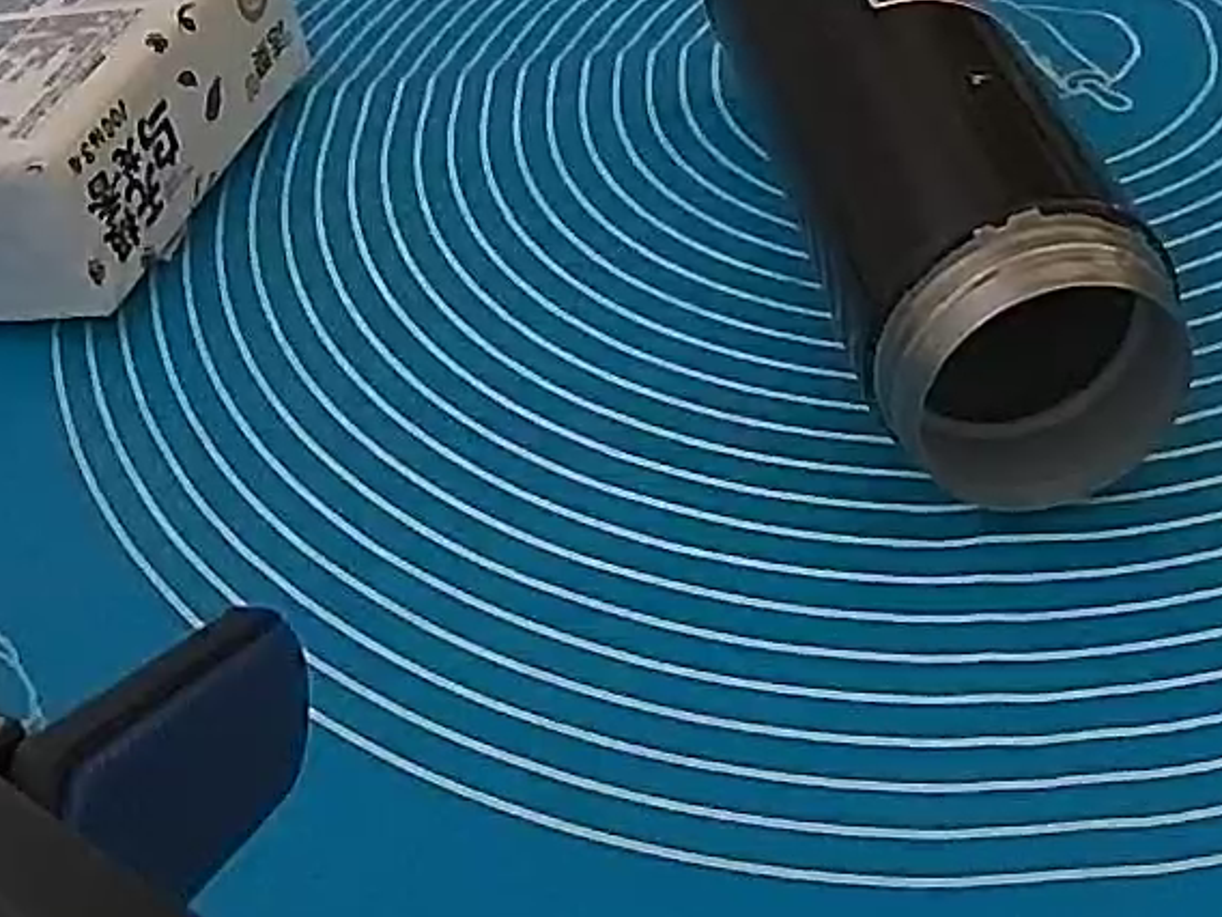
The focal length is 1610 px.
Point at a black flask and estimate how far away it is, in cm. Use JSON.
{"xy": [941, 177], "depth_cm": 29.7}
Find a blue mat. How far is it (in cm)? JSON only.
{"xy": [629, 737], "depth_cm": 27.0}
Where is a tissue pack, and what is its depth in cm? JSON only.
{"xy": [69, 156], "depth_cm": 35.0}
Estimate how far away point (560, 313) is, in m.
0.369
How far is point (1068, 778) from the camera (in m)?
0.256
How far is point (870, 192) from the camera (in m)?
0.306
